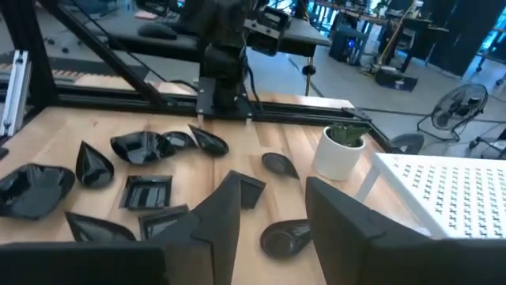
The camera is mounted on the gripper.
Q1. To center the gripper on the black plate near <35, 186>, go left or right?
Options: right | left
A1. left

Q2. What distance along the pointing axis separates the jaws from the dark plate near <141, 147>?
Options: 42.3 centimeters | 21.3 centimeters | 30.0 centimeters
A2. 30.0 centimeters

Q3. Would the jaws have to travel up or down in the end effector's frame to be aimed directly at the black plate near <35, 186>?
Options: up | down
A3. down

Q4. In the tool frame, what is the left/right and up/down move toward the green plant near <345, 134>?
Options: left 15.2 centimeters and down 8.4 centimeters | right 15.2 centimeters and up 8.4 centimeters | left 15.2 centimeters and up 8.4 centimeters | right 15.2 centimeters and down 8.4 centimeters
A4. right 15.2 centimeters and down 8.4 centimeters

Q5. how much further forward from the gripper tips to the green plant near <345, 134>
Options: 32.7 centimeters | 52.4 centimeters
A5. 32.7 centimeters

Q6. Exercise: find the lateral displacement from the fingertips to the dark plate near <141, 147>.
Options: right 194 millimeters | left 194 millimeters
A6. left 194 millimeters

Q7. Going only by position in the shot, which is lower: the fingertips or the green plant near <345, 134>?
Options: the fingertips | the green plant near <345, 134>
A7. the fingertips

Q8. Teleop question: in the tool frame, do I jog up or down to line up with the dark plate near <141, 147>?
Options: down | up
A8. down

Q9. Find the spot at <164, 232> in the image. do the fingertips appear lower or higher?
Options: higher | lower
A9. higher

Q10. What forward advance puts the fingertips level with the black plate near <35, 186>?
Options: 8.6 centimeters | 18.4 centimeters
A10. 18.4 centimeters

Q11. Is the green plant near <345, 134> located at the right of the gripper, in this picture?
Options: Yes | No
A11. Yes

